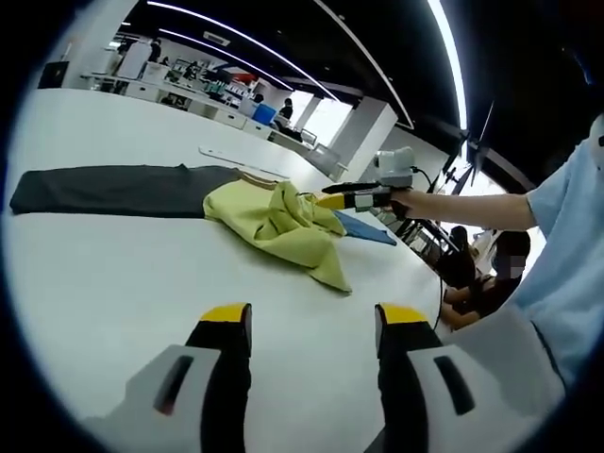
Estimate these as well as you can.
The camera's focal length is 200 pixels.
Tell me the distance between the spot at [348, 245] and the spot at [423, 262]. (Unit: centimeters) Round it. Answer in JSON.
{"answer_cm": 46}
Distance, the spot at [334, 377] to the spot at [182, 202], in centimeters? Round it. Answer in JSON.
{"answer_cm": 27}
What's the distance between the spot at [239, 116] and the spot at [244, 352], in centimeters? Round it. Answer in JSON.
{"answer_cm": 248}
